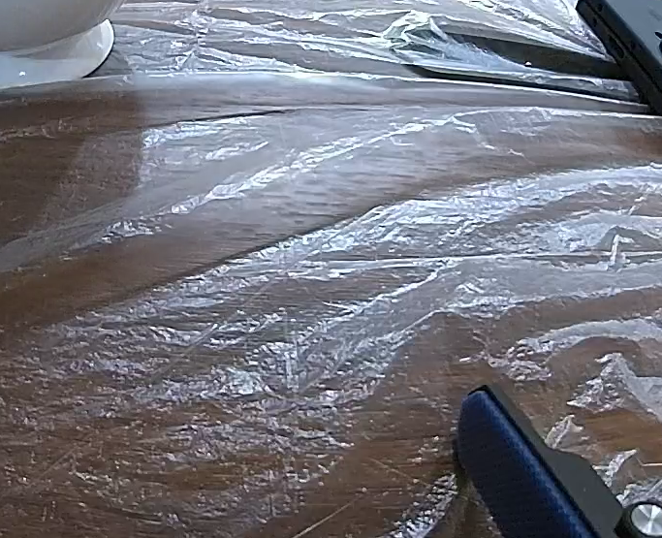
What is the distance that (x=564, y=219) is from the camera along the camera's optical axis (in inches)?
6.08

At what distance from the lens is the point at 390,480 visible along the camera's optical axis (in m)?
0.110

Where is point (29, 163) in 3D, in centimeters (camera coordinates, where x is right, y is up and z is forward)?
(-7.5, 2.7, 13.5)

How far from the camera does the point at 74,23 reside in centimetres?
13.1

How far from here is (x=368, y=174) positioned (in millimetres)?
150

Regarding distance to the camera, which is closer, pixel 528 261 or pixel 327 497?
pixel 327 497

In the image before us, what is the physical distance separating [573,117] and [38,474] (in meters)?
0.179

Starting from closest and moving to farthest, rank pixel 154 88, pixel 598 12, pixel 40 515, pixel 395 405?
pixel 40 515, pixel 395 405, pixel 154 88, pixel 598 12

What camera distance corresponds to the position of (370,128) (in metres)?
0.160

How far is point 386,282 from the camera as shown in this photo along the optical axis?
134mm

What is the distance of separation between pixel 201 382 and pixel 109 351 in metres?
0.020

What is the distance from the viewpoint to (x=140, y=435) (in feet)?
0.348

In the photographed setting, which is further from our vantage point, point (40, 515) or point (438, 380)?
point (438, 380)

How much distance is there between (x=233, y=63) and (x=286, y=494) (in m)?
0.120

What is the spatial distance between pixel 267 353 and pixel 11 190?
7.5cm

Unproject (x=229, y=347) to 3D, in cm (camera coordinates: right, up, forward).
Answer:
(-2.0, -1.6, 11.9)

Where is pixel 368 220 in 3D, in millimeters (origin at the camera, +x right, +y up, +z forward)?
(9, 11, 142)

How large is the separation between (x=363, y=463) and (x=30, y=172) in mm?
104

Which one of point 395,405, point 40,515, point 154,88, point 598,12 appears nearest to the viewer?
point 40,515

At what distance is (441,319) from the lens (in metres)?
0.131

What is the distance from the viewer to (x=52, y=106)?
5.75 inches
